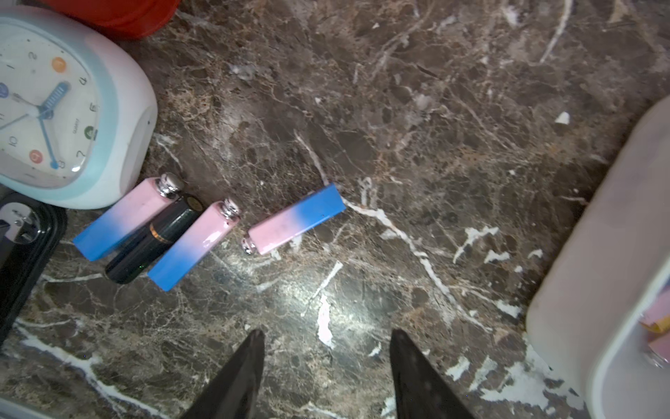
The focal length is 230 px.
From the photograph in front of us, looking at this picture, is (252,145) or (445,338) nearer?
(252,145)

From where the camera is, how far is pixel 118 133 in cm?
13.9

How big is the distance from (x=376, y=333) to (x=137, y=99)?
0.237 metres

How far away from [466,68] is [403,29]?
5.3 cm

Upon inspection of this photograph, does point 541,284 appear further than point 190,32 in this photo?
Yes

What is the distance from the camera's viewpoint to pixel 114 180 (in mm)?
150

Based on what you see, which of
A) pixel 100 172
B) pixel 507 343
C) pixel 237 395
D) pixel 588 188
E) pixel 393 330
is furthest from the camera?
pixel 507 343

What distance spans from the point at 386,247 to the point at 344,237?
0.035 meters

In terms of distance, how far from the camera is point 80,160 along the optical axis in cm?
13.9

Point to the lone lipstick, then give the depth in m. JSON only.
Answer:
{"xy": [297, 217], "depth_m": 0.165}

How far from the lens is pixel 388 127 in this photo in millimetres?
175

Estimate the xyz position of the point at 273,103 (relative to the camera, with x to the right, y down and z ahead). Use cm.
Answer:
(-3.9, -7.1, 17.0)

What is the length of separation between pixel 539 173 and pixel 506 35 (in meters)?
0.100

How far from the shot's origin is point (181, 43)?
16.1 cm

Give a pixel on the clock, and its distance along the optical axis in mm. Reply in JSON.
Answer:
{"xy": [54, 109], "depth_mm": 134}

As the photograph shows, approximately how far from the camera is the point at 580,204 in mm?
191

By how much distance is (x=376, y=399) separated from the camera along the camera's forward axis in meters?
0.216

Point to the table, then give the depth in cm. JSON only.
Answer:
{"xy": [398, 109], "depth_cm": 17.4}

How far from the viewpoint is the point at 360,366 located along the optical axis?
210mm

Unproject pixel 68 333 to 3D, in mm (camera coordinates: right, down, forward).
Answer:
(-215, 97, 194)
